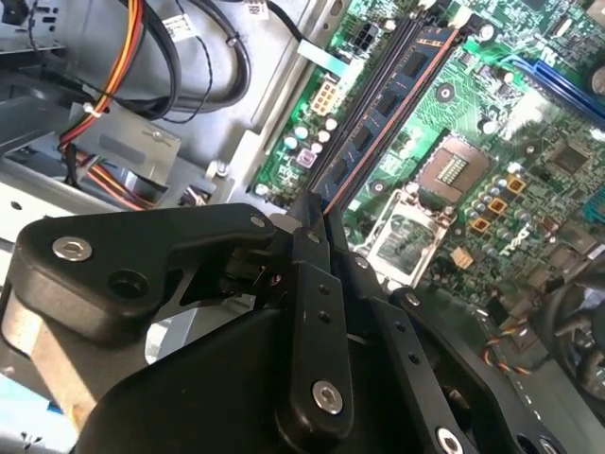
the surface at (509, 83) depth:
236 mm
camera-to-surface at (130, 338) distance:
67 mm
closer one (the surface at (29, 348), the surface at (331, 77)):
the surface at (29, 348)
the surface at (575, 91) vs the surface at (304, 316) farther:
the surface at (575, 91)
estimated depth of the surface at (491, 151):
258 mm
